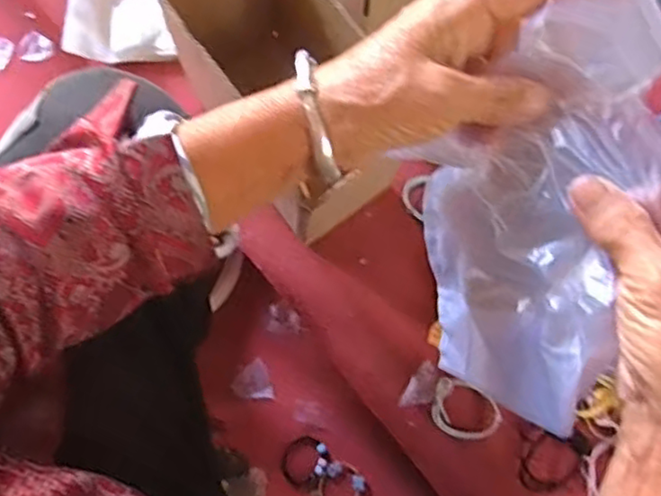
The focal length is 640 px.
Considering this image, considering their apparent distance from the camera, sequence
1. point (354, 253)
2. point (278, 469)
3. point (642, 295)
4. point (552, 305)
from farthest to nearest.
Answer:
point (278, 469)
point (354, 253)
point (552, 305)
point (642, 295)

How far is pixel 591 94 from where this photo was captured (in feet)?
0.909

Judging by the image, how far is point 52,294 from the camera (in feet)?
0.920

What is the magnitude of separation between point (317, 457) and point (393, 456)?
86mm

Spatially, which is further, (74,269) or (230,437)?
(230,437)

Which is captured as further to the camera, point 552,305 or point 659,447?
point 552,305

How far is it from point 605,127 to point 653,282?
0.071 m

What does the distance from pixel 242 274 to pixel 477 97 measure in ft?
1.801

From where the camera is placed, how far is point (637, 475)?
262 millimetres

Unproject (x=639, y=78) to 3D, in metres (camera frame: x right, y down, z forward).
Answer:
(0.129, -0.071, 0.271)

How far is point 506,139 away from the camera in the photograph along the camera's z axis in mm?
291

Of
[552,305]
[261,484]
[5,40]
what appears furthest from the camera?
[5,40]

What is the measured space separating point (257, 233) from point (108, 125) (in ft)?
1.113

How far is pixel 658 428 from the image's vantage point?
252 mm

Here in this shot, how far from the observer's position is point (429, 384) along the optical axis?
0.586m

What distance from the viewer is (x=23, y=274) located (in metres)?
0.281

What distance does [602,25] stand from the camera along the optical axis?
270 mm

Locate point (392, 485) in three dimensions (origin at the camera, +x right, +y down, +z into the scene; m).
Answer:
(0.068, 0.266, 0.730)

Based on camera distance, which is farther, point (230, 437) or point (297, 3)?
point (230, 437)

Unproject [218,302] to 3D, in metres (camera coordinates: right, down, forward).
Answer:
(-0.137, 0.064, 0.765)

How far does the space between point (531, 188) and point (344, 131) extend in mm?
87

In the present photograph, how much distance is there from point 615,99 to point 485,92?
0.057 metres

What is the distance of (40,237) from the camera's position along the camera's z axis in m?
0.273
